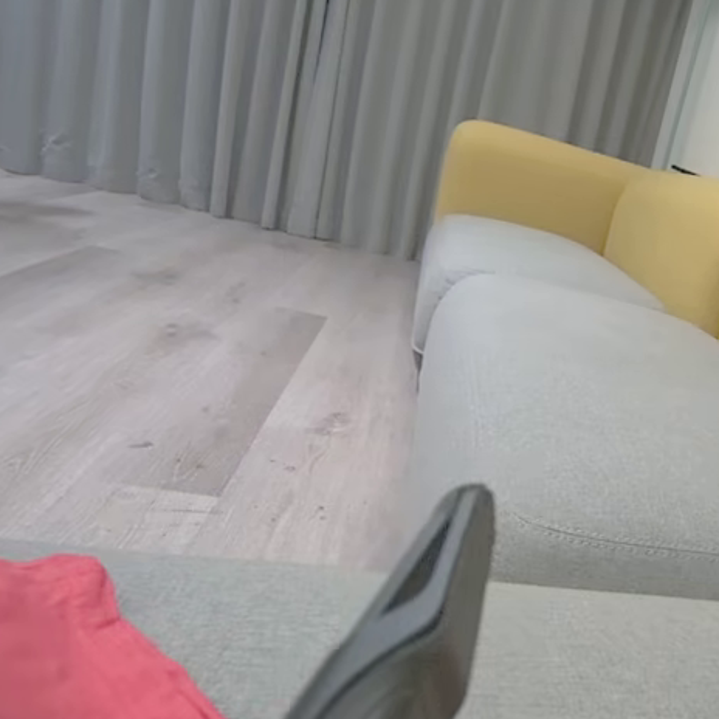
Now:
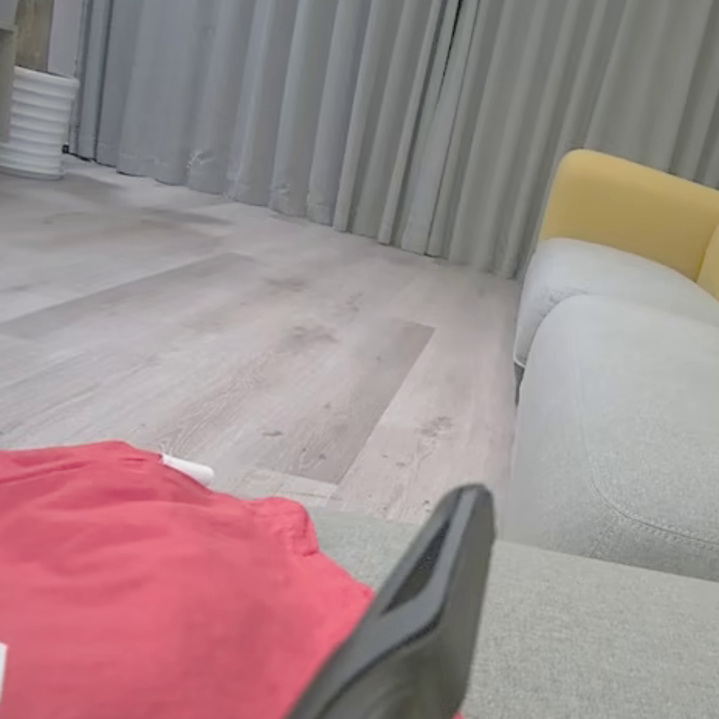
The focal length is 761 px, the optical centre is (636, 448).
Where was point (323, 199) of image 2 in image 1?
[196, 183]
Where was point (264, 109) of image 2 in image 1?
[123, 87]
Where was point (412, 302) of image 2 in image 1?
[301, 290]
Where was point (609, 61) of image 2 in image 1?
[498, 27]
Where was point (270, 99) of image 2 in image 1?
[129, 77]
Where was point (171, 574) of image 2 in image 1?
out of view
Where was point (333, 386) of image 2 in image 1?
[213, 387]
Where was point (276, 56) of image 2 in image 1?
[132, 29]
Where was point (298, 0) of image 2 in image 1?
out of view
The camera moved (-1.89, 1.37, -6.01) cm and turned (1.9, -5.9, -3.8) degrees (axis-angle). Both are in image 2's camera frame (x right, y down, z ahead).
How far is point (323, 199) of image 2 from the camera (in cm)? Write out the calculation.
Same point in image 1: (196, 183)
Lens distortion: too large to triangulate
Depth by eye ≈ 335.6 cm
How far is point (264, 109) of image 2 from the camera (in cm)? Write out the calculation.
Same point in image 1: (123, 87)
Lens distortion: too large to triangulate
Depth by eye ≈ 321.0 cm
